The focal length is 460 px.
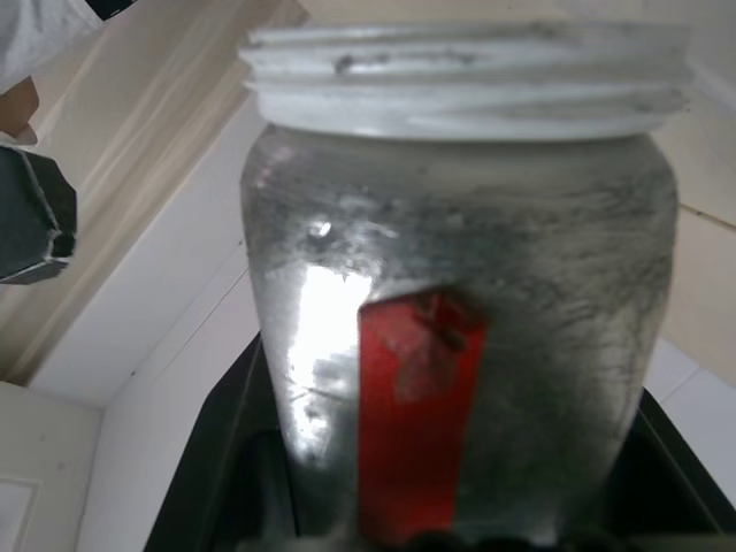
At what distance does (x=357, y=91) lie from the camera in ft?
0.19

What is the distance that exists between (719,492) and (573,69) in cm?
5.8

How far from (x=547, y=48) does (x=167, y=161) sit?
3.420 ft

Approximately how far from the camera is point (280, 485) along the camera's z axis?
0.200 feet

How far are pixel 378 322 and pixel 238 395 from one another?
2.6 cm

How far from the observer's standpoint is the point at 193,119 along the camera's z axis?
3.072 ft

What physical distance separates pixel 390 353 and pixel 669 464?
0.135 ft

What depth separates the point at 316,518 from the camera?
0.199ft

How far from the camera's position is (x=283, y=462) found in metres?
0.06

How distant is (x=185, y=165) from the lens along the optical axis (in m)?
0.98

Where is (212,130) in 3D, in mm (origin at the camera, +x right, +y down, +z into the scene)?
(-330, -312, 953)

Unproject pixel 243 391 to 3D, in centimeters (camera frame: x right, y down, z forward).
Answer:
(-1.8, 1.7, 6.6)

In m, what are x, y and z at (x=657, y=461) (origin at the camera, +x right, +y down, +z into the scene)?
(0.040, 0.025, 0.061)

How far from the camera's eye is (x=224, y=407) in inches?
2.53

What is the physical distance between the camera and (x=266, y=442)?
0.06 metres

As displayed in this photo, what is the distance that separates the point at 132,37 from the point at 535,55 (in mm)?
1010

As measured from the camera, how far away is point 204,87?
2.990 feet

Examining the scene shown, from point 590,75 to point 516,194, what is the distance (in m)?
0.02
